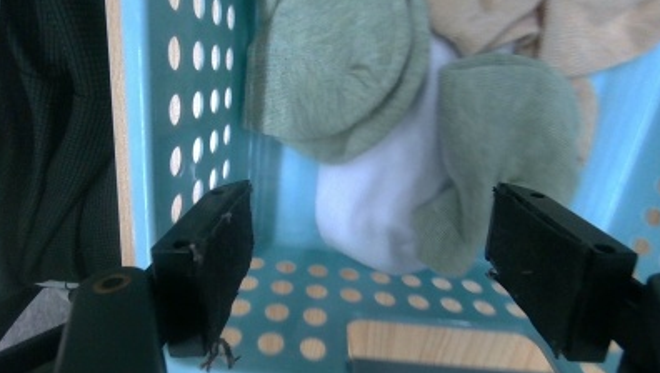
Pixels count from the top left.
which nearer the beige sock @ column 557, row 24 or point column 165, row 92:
point column 165, row 92
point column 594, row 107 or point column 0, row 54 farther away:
point column 0, row 54
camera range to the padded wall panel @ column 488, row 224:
not visible
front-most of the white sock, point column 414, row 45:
point column 414, row 45
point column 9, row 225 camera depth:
0.226 m
